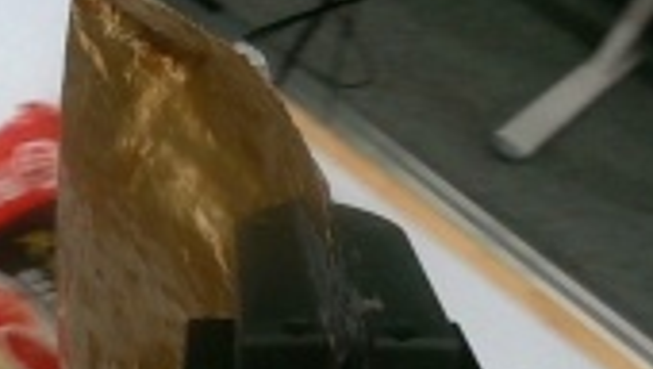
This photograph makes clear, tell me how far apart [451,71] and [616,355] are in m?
1.269

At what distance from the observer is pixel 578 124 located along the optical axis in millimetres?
1701

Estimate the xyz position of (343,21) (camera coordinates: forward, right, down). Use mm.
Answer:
(1728, 29, -328)

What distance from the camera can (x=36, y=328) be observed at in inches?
14.09

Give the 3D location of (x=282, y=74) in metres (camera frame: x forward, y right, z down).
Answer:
(1.560, -0.086, -0.201)

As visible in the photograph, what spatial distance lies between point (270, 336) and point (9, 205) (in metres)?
0.363

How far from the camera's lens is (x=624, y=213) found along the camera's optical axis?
5.124 feet

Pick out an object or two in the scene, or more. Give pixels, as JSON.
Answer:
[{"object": "foil", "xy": [159, 221]}]

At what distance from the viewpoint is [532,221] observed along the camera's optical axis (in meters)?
1.488

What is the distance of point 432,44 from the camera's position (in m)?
1.753

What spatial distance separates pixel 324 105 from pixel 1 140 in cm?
114.1

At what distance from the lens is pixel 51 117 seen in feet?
1.430

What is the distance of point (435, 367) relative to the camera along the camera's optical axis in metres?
0.079

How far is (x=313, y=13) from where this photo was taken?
171.1cm
